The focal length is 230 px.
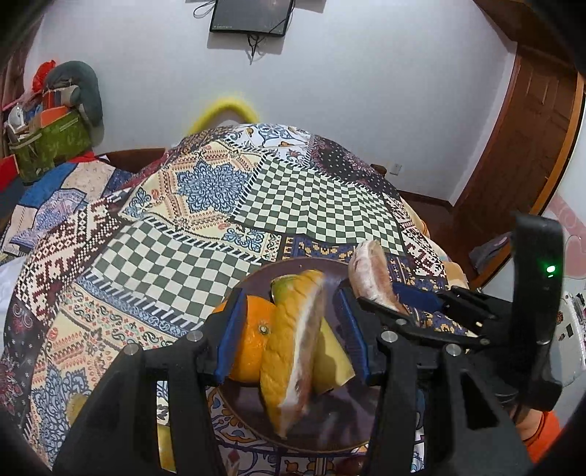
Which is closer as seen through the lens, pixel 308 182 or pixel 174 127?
pixel 308 182

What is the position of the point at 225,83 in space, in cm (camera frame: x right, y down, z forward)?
(-38.3, -85.8, 100.9)

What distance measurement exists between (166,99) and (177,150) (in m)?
0.88

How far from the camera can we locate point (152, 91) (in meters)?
0.92

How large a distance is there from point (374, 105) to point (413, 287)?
143.1cm

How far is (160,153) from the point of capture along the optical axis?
2.086 ft

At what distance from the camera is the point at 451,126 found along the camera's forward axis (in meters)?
1.34

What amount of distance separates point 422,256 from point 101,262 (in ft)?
1.46

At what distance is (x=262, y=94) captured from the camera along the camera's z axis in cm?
110.0

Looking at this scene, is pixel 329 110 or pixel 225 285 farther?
pixel 329 110

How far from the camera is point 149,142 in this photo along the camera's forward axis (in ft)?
3.72

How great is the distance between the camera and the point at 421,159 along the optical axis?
1.55 metres

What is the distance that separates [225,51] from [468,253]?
2.21 m

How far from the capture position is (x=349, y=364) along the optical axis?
150 mm

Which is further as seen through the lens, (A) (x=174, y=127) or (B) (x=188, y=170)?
(A) (x=174, y=127)

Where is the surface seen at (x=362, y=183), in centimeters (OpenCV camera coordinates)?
(15.1, -11.6, 47.3)

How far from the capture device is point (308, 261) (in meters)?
0.24

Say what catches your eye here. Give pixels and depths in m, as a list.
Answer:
- dark plate (330,421): 0.131 m
- pomelo wedge (293,352): 0.112 m
- peeled segment (366,267): 0.173 m
- orange (253,344): 0.129 m
